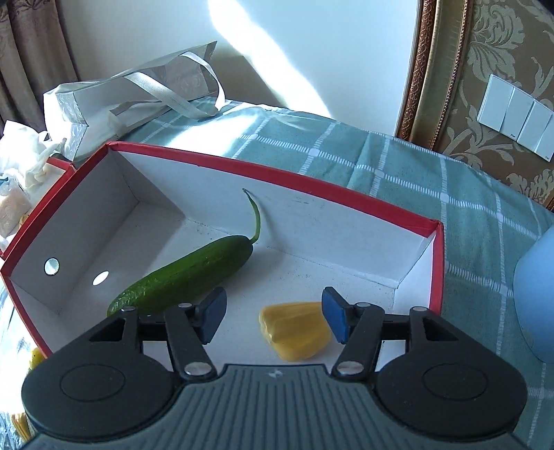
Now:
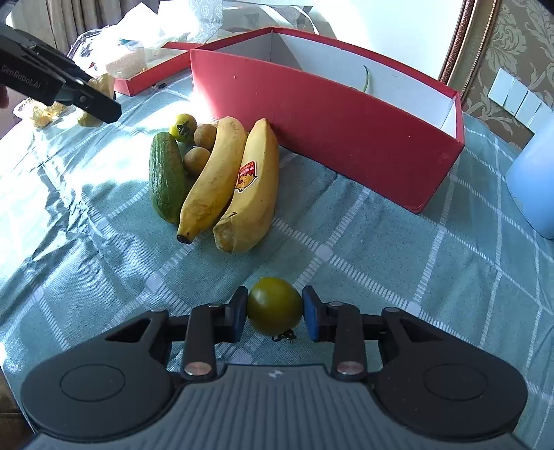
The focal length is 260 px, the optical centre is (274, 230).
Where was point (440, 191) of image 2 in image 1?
hidden
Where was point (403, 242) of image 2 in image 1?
out of view
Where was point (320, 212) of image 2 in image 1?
out of view
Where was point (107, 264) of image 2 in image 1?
out of view
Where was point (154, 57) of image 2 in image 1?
[40, 181]
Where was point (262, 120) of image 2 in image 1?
hidden
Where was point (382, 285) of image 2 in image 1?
out of view
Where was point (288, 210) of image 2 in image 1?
out of view
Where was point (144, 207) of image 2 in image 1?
out of view
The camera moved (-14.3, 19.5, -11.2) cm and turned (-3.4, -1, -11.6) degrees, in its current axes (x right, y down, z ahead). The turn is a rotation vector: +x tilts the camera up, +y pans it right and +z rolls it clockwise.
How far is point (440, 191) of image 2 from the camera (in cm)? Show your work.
Same point in image 1: hidden, so can't triangulate
Estimated depth ≈ 26.4 cm
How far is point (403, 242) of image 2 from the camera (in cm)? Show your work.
Same point in image 1: out of view, so can't triangulate
Estimated depth ≈ 22.1 cm
